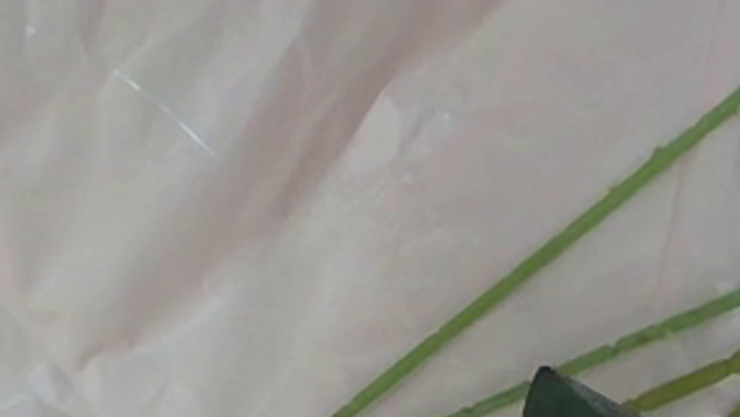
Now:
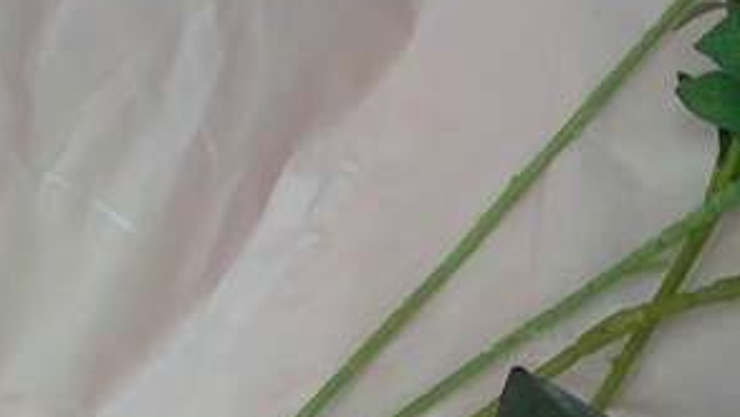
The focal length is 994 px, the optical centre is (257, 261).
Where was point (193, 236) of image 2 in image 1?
[270, 161]
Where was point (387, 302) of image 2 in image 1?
[489, 266]
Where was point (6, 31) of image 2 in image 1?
out of view
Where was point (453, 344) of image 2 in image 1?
[564, 327]
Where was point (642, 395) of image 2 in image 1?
out of view
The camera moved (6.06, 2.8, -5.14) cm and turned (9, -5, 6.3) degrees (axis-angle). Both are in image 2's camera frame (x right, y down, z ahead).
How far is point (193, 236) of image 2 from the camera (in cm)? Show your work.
In image 1: (270, 161)
Lens distortion: small
Corrected for the turn = (270, 161) rotated by (-9, 5, -6.3) degrees = (354, 312)
Parallax in x = 354 - 193 = 161 px
Pixels from centre = 354 - 257 = 97 px
Depth = (focal length · move right - pixels from centre · move ahead) / parallax = (994 · 6.06 - 97 · (-5.14)) / 161 = (6023.64 - (-498.58)) / 161 = 6522.22 / 161 = 40.5 cm
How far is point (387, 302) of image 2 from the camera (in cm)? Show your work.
In image 1: (489, 266)
Lens distortion: small
Corrected for the turn = (489, 266) rotated by (-9, 5, -6.3) degrees = (594, 394)
Parallax in x = 594 - 387 = 207 px
Pixels from centre = 594 - 257 = 337 px
Depth = (focal length · move right - pixels from centre · move ahead) / parallax = (994 · 6.06 - 337 · (-5.14)) / 207 = (6023.64 - (-1732.18)) / 207 = 7755.82 / 207 = 37.5 cm
